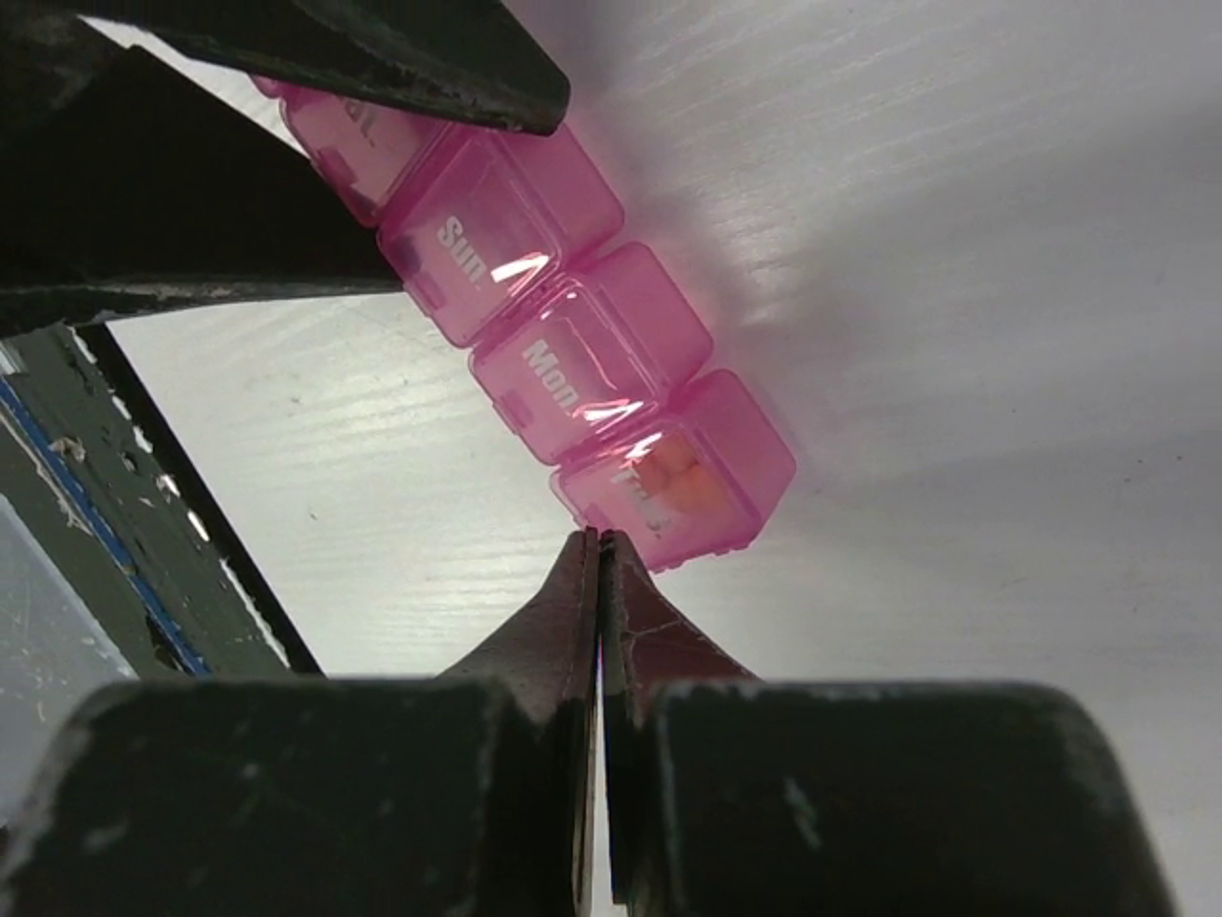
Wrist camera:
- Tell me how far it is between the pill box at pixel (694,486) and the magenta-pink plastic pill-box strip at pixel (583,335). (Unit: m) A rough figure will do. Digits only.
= 0.03
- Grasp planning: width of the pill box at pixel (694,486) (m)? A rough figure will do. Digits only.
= 0.04
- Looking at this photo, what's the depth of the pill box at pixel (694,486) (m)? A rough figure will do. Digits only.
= 0.13
